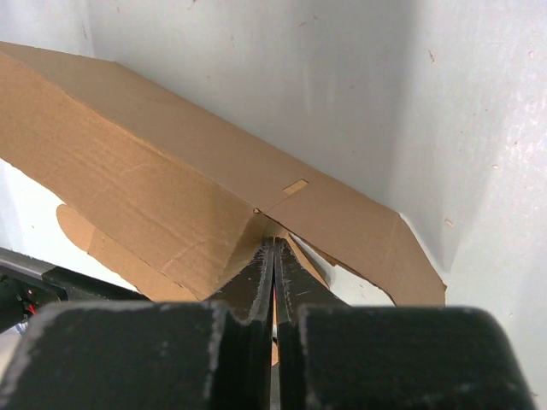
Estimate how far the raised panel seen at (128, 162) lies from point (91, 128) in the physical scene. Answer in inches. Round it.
1 inch.
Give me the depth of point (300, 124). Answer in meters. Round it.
0.20 meters.
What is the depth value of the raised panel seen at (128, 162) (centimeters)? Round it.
15 centimeters.
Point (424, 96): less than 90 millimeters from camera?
No.
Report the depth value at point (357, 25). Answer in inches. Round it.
7 inches.
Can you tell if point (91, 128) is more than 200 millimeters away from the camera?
No.
